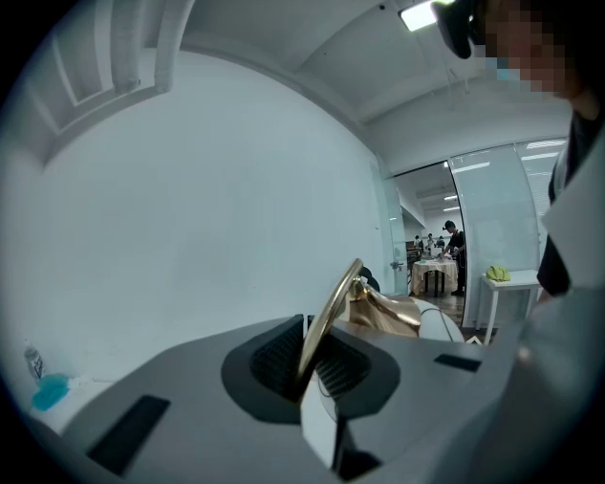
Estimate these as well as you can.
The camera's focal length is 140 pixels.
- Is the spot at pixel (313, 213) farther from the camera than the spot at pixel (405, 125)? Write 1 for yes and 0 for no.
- 0
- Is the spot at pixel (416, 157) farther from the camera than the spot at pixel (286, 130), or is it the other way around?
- The spot at pixel (416, 157)
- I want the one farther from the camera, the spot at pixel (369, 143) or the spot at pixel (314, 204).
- The spot at pixel (369, 143)
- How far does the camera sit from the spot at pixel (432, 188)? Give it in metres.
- 4.3 m
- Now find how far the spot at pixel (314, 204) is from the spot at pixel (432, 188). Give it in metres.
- 6.3 m
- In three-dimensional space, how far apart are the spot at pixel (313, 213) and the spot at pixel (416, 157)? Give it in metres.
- 2.1 m
